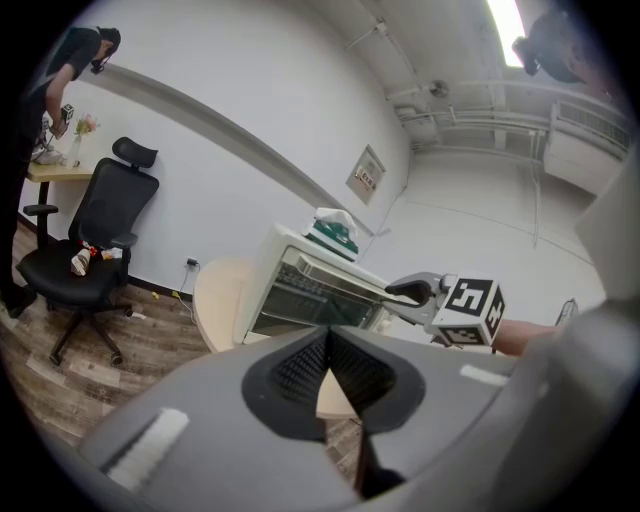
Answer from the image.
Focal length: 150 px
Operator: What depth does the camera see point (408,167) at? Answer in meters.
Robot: approximately 1.906 m
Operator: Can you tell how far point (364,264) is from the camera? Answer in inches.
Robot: approximately 76.9 in
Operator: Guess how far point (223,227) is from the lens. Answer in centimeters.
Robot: approximately 104.8 cm
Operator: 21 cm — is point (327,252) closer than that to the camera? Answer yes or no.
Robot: no
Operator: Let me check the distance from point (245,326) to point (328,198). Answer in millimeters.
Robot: approximately 1399 mm
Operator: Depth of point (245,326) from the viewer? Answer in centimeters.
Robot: approximately 26.1 cm
